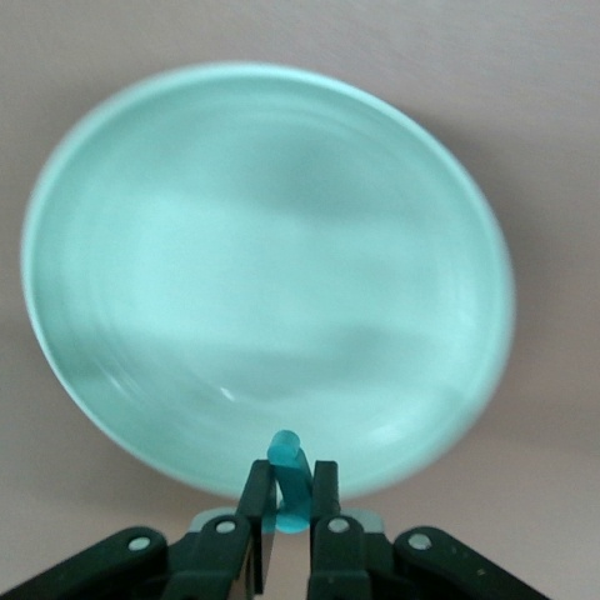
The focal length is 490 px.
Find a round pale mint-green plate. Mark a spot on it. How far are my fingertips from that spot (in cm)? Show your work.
Where the fingertips would meet: at (293, 488), depth ~ 16.4 cm
Round pale mint-green plate: at (260, 256), depth ~ 20.8 cm
Ahead = object depth - fingertip depth = 20.8 - 16.4 = 4.4 cm
Right of the fingertips ~ -1.7 cm
Down from the fingertips ~ -8.3 cm
Total distance = sqrt(ahead**2 + right**2 + down**2) = sqrt(4.4**2 + (-1.7)**2 + (-8.3)**2) = 9.5 cm
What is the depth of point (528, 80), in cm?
17.7
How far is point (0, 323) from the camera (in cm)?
23.5
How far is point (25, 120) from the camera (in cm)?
19.1
